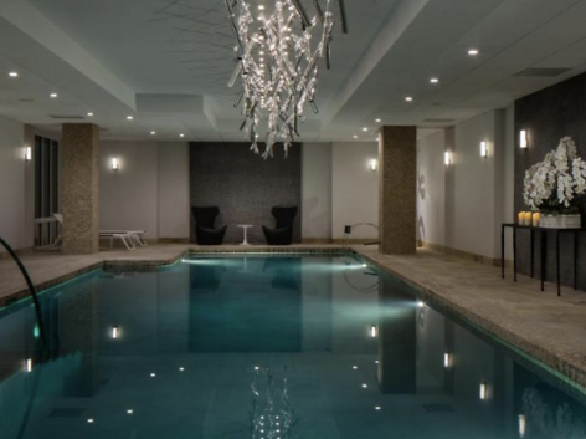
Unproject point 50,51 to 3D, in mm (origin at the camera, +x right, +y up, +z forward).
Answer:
(-2880, 2000, 8712)

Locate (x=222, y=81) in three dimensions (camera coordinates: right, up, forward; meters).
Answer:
(-1.27, 2.51, 13.09)

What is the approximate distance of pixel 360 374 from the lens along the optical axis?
5.88m

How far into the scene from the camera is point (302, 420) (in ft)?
15.3

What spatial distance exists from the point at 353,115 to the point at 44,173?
9.41m

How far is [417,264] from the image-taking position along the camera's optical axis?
14.1 m

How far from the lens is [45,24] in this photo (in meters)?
8.51

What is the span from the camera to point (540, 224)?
9706 mm

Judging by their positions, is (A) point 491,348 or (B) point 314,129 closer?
(A) point 491,348

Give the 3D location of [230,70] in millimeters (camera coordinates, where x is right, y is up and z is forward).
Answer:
(-1035, 2479, 11961)

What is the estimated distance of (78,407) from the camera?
5101mm

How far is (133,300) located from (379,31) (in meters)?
5.03

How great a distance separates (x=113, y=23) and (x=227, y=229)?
13.3m

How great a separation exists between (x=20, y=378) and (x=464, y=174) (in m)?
11.6

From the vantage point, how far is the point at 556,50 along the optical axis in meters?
8.06

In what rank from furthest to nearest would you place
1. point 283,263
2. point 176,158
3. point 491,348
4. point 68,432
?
point 176,158
point 283,263
point 491,348
point 68,432

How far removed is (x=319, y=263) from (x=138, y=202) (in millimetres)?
7556

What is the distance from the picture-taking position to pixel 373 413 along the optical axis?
4844 millimetres

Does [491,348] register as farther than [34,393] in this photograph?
Yes

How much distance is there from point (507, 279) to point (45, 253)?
10913 millimetres

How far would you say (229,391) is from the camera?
5415 mm

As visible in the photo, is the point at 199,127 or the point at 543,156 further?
the point at 199,127

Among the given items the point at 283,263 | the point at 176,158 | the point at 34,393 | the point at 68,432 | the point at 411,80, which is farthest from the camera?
the point at 176,158
